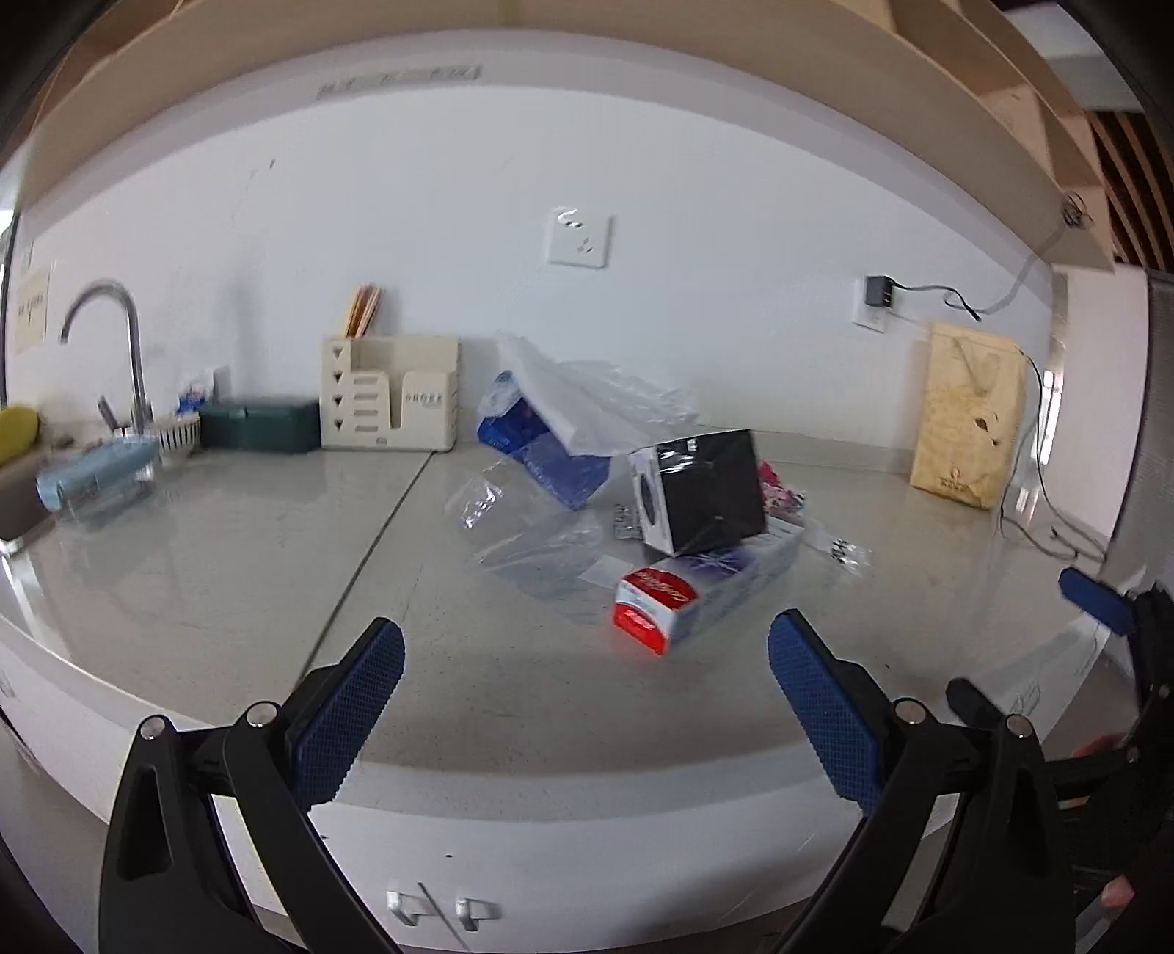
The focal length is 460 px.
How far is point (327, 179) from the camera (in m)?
0.543
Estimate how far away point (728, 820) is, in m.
0.242
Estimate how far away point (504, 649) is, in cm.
27.5
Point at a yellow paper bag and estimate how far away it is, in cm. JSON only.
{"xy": [968, 419], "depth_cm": 64.7}
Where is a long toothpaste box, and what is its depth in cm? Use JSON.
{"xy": [695, 594], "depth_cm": 28.5}
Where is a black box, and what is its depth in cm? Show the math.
Position in the image: (701, 502)
Edge pixels: (688, 438), (711, 549)
Apparent span = sqrt((711 - 688)^2 + (549 - 438)^2) = 113 px
Real span ≈ 8.3 cm
Depth = focal length * real span / apparent span = 460 * 8.3 / 113 = 33.8 cm
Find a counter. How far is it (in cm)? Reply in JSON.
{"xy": [219, 588], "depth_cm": 27.2}
